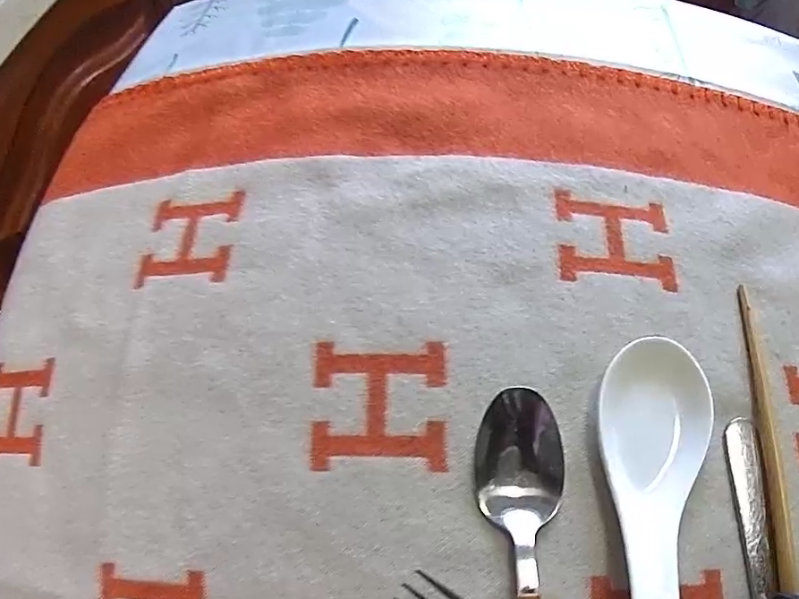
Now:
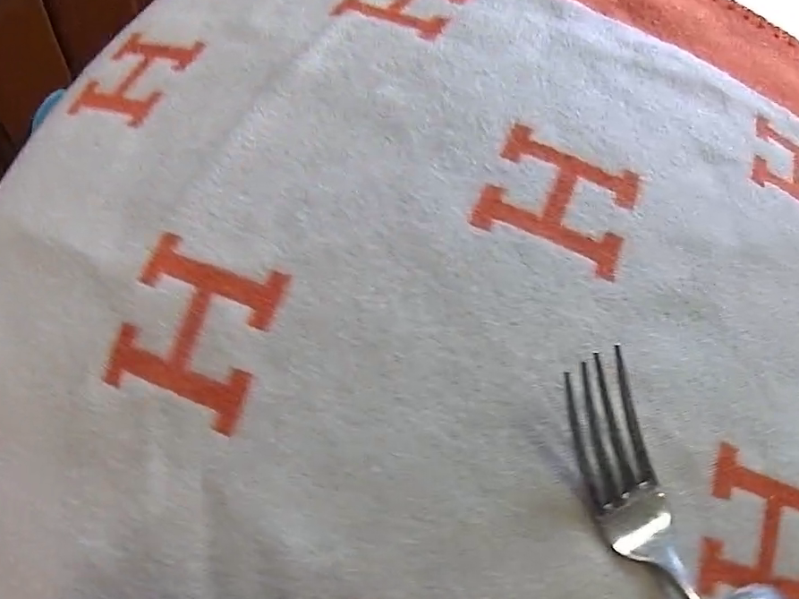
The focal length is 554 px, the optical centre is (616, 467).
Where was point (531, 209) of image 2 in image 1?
[355, 431]
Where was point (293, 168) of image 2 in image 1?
[164, 472]
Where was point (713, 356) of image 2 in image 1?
[562, 499]
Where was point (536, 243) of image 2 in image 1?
[370, 464]
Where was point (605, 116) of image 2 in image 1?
[395, 290]
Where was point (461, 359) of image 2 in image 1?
[348, 596]
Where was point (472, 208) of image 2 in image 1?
[309, 453]
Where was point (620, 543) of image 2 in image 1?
out of view
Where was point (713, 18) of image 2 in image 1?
[487, 91]
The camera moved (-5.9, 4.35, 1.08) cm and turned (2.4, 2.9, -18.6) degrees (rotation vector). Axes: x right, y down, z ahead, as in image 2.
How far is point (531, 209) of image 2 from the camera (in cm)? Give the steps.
Same point in image 1: (355, 431)
Lens distortion: too large to triangulate
Depth by eye ≈ 14.8 cm
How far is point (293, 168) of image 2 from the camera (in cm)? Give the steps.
Same point in image 1: (164, 472)
Lens distortion: too large to triangulate
Depth by eye ≈ 12.1 cm
